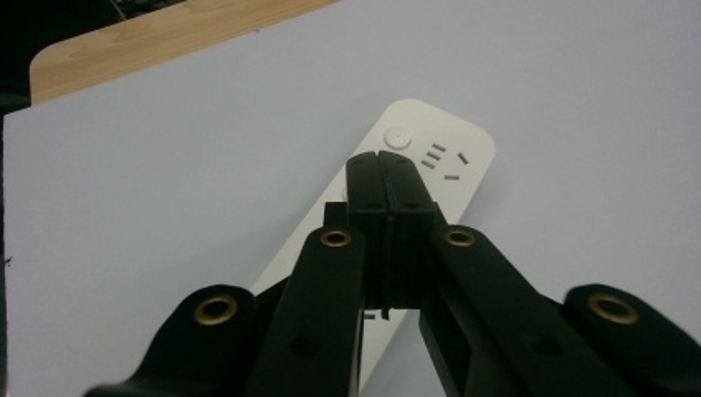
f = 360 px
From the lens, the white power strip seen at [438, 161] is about 19.3 centimeters away.
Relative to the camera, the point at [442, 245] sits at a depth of 7.5 centimeters.
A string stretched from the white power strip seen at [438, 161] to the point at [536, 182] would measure 7.3 centimeters.
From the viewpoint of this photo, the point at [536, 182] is 22.0 centimeters away.
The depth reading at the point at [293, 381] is 4.6 centimeters.
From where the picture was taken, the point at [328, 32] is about 28.7 centimeters away.
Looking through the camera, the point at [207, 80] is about 27.0 centimeters away.
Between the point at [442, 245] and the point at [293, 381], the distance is 4.2 centimeters.
